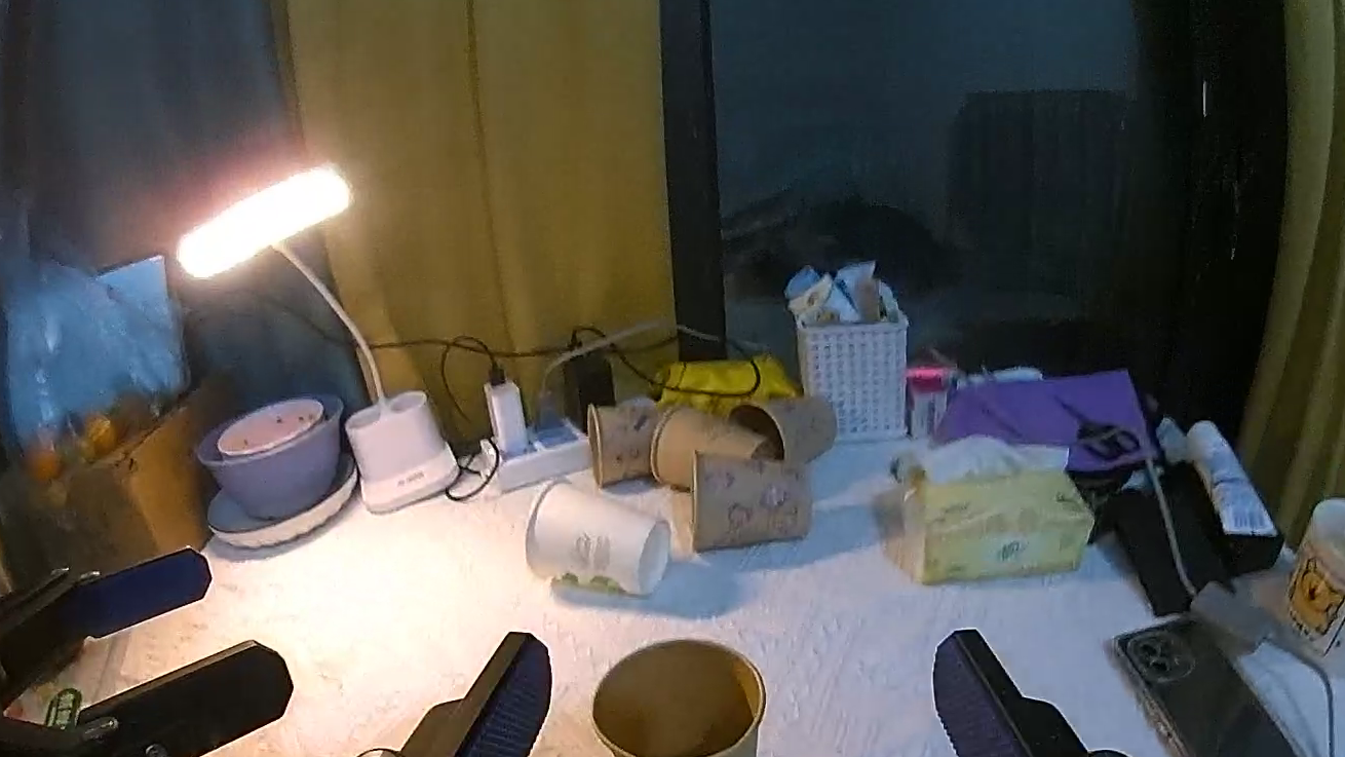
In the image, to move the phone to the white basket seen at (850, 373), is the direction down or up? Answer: up
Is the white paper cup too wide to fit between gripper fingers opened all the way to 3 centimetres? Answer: yes
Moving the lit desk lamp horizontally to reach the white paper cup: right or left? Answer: right
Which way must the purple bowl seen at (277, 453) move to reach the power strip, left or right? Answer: right
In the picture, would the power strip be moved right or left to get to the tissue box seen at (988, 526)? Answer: right
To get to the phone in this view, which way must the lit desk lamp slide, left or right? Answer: right
